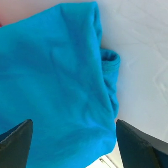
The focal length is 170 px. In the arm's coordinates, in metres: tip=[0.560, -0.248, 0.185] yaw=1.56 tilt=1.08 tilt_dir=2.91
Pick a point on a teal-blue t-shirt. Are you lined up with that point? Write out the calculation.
Teal-blue t-shirt: pixel (23, 75)
Where the gripper would land if lowered straight down: (54, 126)
Error right in the image ≈ -0.041 m
Error up in the image ≈ 0.060 m
Image right, in the arm's axes = (cos(yaw), sin(yaw)) = (cos(1.56), sin(1.56)) = (0.011, 1.000)
Image up, in the arm's axes = (-sin(yaw), cos(yaw)) = (-1.000, 0.011)
Move = error right × image right + error up × image up = -0.041 × (0.011, 1.000) + 0.060 × (-1.000, 0.011) = (-0.060, -0.040) m
New position = tip + move = (0.560, -0.248) + (-0.060, -0.040) = (0.500, -0.288) m
Distance to move = √((-0.060)² + (-0.040)²) = 0.072 m
Lined up (within 0.02 m)? 0.072 ≥ 0.02, so no
